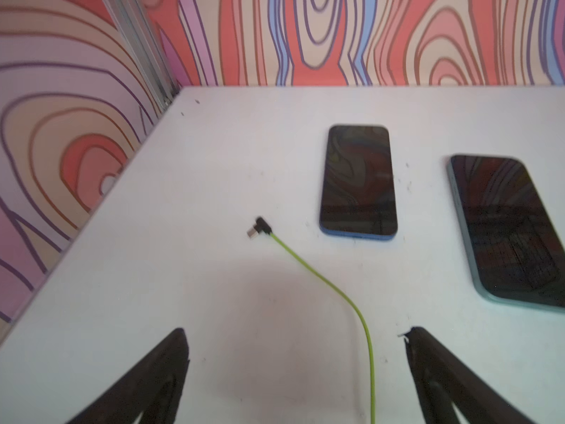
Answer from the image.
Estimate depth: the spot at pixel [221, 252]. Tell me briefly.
0.217 m from the camera.
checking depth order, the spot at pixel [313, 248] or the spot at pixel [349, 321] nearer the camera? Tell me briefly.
the spot at pixel [349, 321]
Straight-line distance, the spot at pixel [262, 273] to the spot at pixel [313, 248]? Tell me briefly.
I'd say 0.048 m.
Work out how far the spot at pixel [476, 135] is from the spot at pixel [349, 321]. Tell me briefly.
Roughly 0.259 m.
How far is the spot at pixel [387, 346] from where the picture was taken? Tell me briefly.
0.160 m, roughly.
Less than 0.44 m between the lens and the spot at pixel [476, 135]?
yes
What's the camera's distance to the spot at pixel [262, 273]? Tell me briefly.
Roughly 0.201 m.
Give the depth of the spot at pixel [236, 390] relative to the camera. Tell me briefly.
Approximately 0.158 m.
